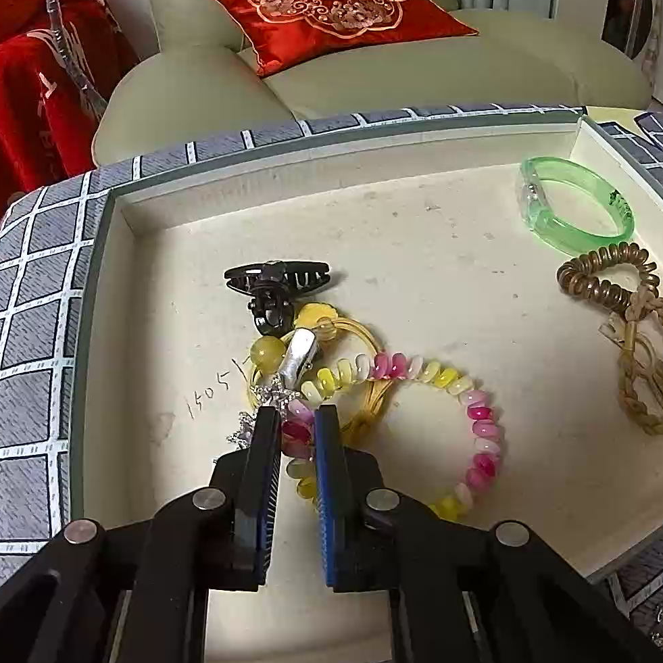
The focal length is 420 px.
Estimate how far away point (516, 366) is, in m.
0.144
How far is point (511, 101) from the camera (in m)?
0.470
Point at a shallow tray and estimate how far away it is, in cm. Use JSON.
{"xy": [416, 226], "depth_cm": 19.4}
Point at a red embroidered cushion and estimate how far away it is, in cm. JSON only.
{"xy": [307, 3], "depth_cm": 57.8}
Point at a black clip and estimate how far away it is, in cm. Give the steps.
Position in the image: (269, 284)
Endpoints: (275, 261), (285, 333)
Apparent span = sqrt((285 - 275)**2 + (333 - 261)**2) = 73 px
Actual span ~ 2.9 cm
Depth = focal length * actual span / apparent span = 420 * 2.9 / 73 = 16.7 cm
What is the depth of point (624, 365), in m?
0.132
